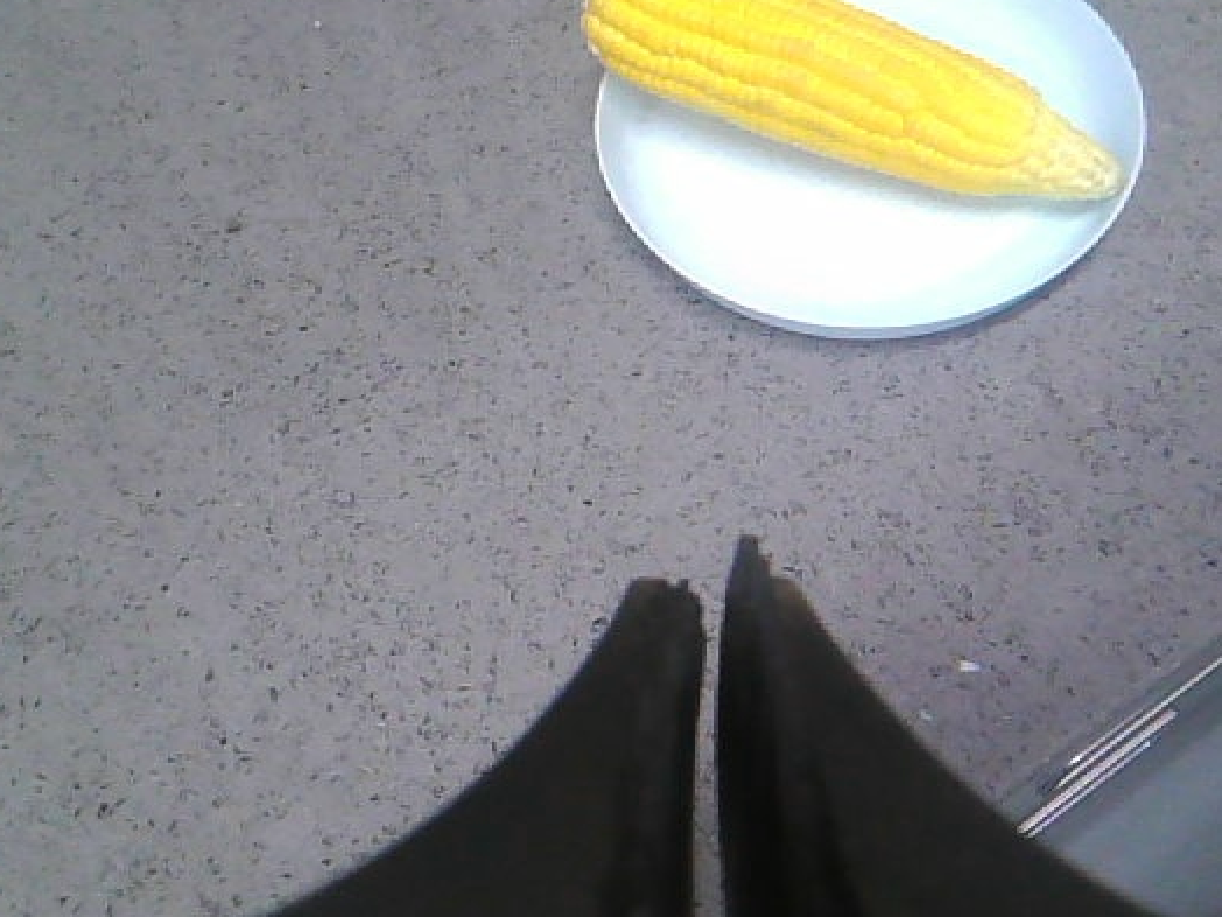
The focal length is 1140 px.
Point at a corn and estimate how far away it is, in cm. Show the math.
Position in the image: (731, 40)
Opposite edges: (827, 156), (881, 19)
Apparent size = √((881 − 827)² + (156 − 19)²) = 147 px
Actual size ≈ 4.5 cm
Depth = focal length × actual size / apparent size = 1140 × 4.5 / 147 = 34.9 cm
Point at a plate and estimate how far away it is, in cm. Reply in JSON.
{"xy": [815, 246], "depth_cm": 37.6}
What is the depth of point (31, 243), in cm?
40.5
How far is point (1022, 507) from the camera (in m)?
0.329
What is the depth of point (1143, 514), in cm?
32.6
